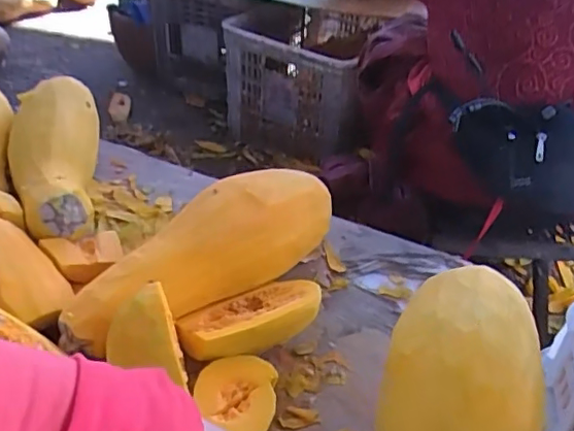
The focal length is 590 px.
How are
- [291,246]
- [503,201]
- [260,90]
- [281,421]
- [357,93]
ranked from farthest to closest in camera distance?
[260,90]
[357,93]
[503,201]
[291,246]
[281,421]

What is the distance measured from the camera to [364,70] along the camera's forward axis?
45.38 inches

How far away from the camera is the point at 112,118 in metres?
1.49

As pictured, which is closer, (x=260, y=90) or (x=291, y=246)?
(x=291, y=246)

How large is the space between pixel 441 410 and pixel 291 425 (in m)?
0.18

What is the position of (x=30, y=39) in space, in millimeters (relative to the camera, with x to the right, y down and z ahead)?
(-715, -490, 1660)

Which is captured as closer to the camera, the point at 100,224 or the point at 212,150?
the point at 100,224

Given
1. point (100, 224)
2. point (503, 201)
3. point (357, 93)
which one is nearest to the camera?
point (100, 224)

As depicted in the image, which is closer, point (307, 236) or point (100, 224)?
point (307, 236)

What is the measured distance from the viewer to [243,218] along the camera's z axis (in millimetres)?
609

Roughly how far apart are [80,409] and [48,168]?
555mm

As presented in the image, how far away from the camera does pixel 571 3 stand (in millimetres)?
821

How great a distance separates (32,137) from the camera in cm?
77.3

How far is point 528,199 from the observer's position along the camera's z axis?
0.83 metres

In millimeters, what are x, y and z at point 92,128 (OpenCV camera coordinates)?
(-265, -119, 809)

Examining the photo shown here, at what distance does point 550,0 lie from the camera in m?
0.82

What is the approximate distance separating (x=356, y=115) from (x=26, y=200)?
2.370 feet

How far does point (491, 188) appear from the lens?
872 millimetres

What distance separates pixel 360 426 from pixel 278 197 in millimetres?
254

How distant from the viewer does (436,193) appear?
0.99 m

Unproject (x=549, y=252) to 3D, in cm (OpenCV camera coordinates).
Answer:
(41.5, 5.8, 91.6)

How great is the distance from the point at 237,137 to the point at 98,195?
67.7cm

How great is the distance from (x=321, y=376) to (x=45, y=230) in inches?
13.60
